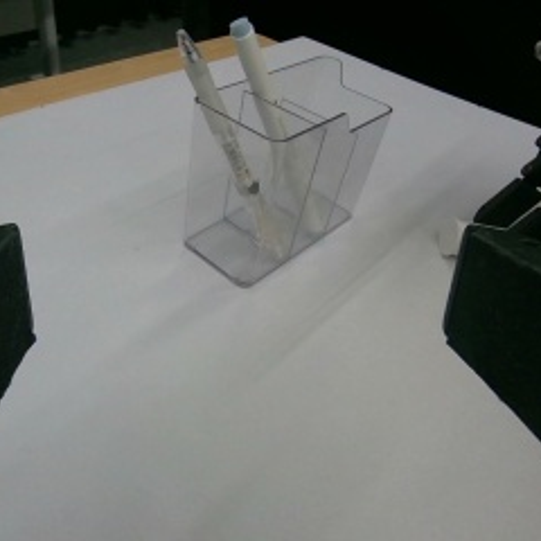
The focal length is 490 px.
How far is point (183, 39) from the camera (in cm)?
24.7
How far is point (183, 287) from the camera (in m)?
0.30
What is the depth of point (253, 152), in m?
0.25
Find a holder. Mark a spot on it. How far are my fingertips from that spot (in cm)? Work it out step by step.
Where the fingertips would meet: pixel (246, 279), depth ~ 11.2 cm
Holder: pixel (251, 231), depth ~ 28.5 cm
Ahead = object depth - fingertip depth = 28.5 - 11.2 = 17.3 cm
Right of the fingertips ~ 1.8 cm
Down from the fingertips ~ -2.5 cm
Total distance = sqrt(ahead**2 + right**2 + down**2) = sqrt(17.3**2 + 1.8**2 + (-2.5)**2) = 17.6 cm
